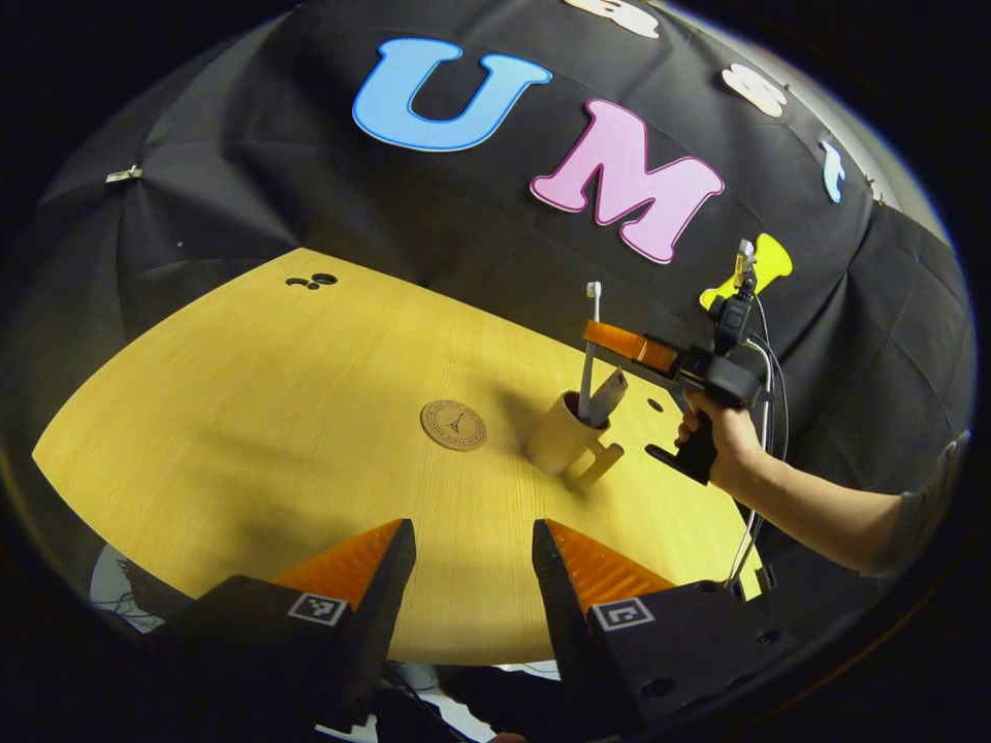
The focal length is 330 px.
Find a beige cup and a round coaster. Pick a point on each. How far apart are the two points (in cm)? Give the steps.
Beige cup: pixel (562, 437), depth ≈ 38.4 cm
Round coaster: pixel (452, 424), depth ≈ 41.8 cm
Gap in the image plane ≈ 13.5 cm
Depth gap = 41.8 − 38.4 = 3.4 cm
Distance = √(gap in the image plane² + depth gap²) = √(13.5² + 3.4²) = 13.9 cm
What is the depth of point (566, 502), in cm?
38.3
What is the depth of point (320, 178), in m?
0.482
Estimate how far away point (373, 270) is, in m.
0.688
